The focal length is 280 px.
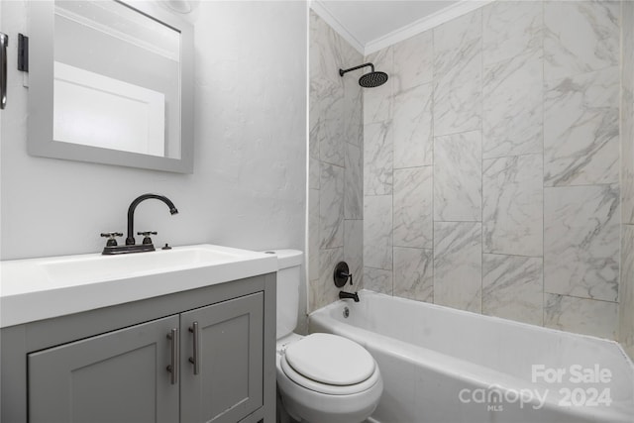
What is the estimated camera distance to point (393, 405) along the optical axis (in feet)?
4.49

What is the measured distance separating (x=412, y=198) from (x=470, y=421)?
4.43 ft

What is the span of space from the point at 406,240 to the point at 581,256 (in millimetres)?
967

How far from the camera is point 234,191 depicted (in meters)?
1.44

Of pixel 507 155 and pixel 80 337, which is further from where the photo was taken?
pixel 507 155

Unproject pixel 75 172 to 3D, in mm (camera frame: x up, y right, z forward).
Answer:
(131, -818, 957)

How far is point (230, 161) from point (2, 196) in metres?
0.79

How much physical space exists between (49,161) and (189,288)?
0.66 metres

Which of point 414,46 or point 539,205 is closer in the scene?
point 539,205

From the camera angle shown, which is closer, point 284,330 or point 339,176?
point 284,330

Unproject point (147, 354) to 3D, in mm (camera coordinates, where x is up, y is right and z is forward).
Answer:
(-340, -405, 673)

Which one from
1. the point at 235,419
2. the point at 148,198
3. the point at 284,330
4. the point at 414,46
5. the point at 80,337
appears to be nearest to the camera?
the point at 80,337

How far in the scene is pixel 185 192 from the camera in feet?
4.09

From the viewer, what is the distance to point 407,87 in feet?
7.04

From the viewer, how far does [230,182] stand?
1.42m

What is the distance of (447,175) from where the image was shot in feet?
6.41

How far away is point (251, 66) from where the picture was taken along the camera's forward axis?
1520 mm

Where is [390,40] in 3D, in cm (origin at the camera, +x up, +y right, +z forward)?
(135, 58, 223)

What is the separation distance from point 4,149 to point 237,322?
2.80 feet

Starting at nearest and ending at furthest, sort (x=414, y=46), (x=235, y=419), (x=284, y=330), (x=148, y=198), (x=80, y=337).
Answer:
(x=80, y=337), (x=235, y=419), (x=148, y=198), (x=284, y=330), (x=414, y=46)

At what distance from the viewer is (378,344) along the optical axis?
141 cm

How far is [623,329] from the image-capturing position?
1383 mm

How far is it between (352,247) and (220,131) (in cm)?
134
